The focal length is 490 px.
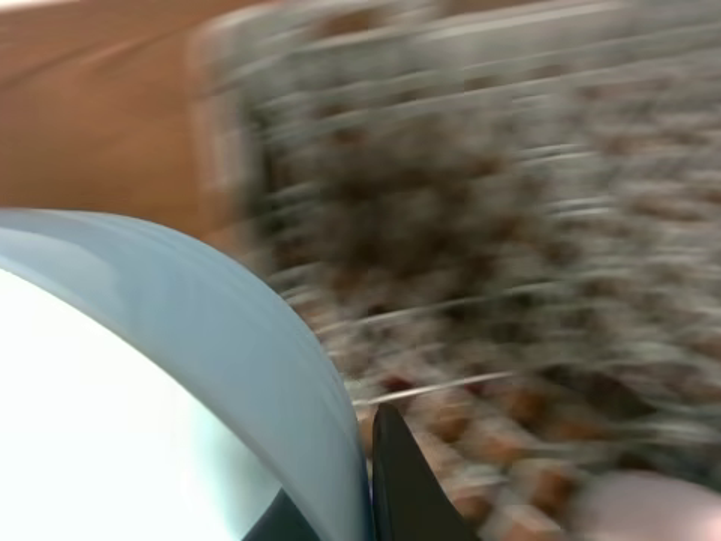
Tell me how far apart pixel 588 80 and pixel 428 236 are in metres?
0.185

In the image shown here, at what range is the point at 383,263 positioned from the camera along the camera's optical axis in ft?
1.217

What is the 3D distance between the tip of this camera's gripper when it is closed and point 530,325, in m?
0.280

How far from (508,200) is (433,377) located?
149mm

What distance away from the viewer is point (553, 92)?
1.281 ft

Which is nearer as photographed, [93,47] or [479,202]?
[479,202]

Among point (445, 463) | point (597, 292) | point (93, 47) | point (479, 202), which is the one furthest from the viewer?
point (93, 47)

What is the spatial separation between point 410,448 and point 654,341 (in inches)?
12.73

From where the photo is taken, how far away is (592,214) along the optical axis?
0.369 meters

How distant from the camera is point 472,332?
0.347 meters

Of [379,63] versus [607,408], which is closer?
[607,408]

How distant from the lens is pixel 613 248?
0.359 m

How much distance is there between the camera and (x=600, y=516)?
27.9 cm

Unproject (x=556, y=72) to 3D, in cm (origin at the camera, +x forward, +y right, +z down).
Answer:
(38.8, 15.8, -15.9)

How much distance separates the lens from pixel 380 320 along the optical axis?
35.2cm

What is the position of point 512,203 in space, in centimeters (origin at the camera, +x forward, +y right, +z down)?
(37.6, 11.8, -5.2)

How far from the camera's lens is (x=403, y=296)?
1.179ft

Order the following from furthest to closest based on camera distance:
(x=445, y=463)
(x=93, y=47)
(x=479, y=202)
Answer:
(x=93, y=47), (x=479, y=202), (x=445, y=463)

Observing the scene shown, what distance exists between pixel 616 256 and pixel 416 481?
340 millimetres

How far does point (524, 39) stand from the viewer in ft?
1.239

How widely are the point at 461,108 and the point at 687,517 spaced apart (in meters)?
0.309

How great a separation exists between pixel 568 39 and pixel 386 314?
0.859ft

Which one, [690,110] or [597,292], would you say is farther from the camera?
[690,110]

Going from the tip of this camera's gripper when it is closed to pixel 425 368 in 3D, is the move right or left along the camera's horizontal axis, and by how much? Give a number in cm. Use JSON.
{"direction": "right", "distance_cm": 4.5}

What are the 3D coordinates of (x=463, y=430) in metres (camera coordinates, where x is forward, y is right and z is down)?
(0.336, 0.071, 0.110)

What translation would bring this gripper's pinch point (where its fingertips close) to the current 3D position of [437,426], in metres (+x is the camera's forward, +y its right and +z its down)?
(0.243, 0.053, 0.073)

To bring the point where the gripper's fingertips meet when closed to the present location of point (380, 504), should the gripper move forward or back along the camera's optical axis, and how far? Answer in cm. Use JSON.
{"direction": "back", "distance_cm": 2.5}
